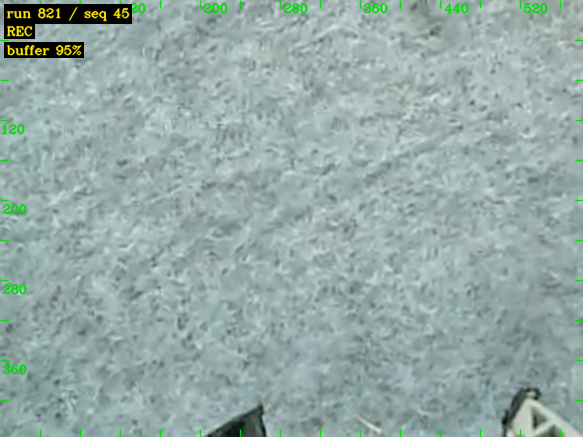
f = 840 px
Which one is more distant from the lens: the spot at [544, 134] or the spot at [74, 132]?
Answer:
the spot at [74, 132]
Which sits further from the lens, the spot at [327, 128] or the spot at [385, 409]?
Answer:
the spot at [327, 128]
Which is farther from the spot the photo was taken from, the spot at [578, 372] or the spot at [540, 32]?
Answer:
the spot at [540, 32]
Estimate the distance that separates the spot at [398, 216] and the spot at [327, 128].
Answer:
~0.025 meters
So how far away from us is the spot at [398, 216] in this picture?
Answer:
~0.162 meters
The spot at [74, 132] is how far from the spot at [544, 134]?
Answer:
~0.100 meters
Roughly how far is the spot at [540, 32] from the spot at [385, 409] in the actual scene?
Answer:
~0.078 meters
